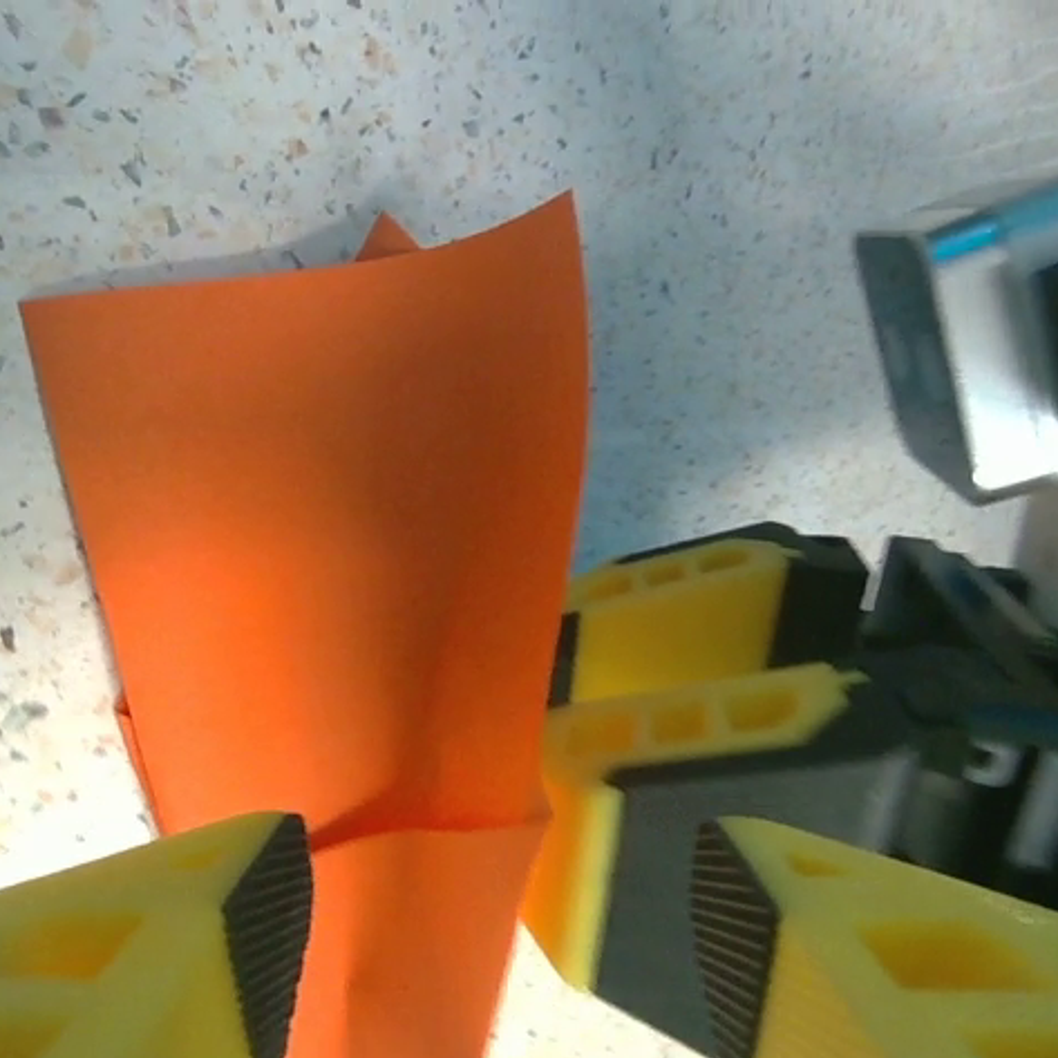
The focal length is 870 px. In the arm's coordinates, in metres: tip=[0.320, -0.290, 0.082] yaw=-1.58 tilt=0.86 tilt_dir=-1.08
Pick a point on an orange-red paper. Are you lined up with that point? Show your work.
Orange-red paper: at (323, 464)
Where the gripper would land if lowered vertically: (195, 710)
Gap right in the image ≈ 0.024 m
Gap up in the image ≈ 0.040 m
Image right, in the arm's axes = (cos(yaw), sin(yaw)) = (cos(-1.58), sin(-1.58)) = (-0.009, -1.000)
Image up, in the arm's axes = (-sin(yaw), cos(yaw)) = (1.000, -0.009)
Move = gap right × image right + gap up × image up = 0.024 × (-0.009, -1.000) + 0.040 × (1.000, -0.009) = (0.040, -0.024) m
Goal = tip + move = (0.320, -0.290) + (0.040, -0.024) = (0.360, -0.314) m
Distance to move = √(0.040² + (-0.024)²) = 0.047 m
Lined up (within 0.02 m)? 0.047 ≥ 0.02, so no
